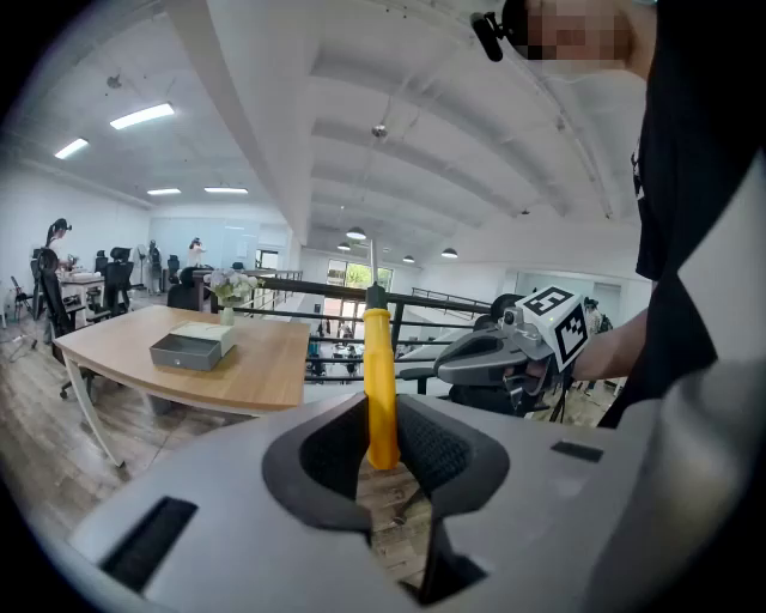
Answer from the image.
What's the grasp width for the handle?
0.019 m

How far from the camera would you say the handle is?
0.109 m

